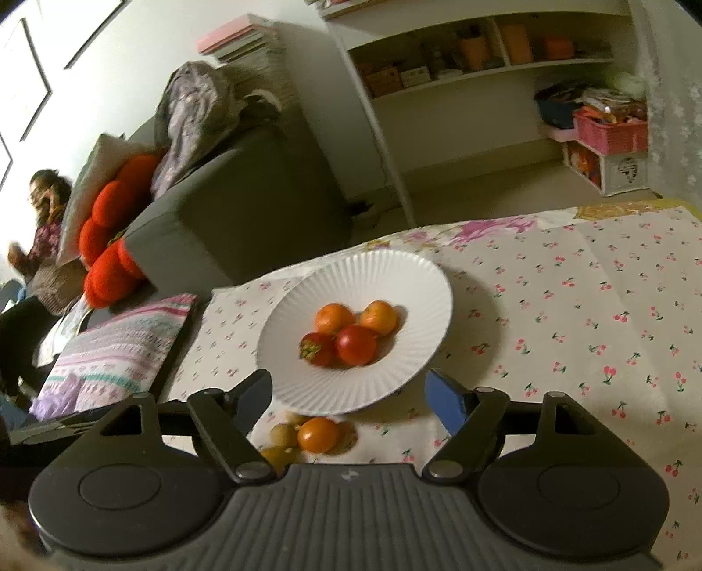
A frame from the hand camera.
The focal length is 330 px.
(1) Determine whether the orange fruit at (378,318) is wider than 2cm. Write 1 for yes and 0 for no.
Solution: 1
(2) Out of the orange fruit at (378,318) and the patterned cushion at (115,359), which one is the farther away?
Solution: The patterned cushion is deeper.
